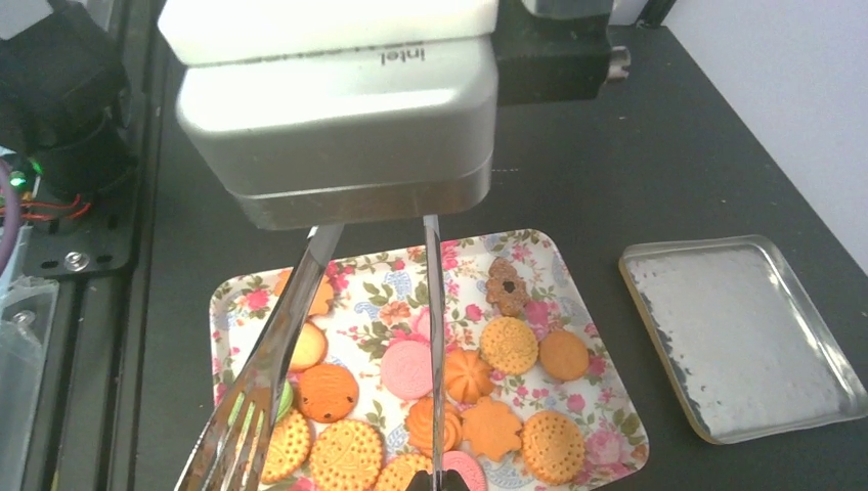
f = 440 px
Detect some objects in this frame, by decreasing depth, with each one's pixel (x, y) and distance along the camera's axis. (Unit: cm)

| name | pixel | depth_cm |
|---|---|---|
| silver metal tray | [746, 353] | 39.7 |
| brown cookie | [505, 288] | 38.3 |
| floral tray | [380, 302] | 36.5 |
| round orange cookie | [563, 355] | 36.2 |
| round orange cookie | [509, 345] | 35.6 |
| round orange cookie | [320, 305] | 34.5 |
| pink cookie | [405, 365] | 33.3 |
| round orange cookie | [467, 380] | 33.1 |
| round orange cookie | [311, 346] | 33.0 |
| round orange cookie | [553, 451] | 31.6 |
| round orange cookie | [327, 393] | 31.4 |
| round orange cookie | [491, 430] | 31.3 |
| round orange cookie | [419, 420] | 31.0 |
| round orange cookie | [348, 455] | 29.2 |
| round orange cookie | [290, 445] | 29.0 |
| green cookie | [285, 405] | 29.0 |

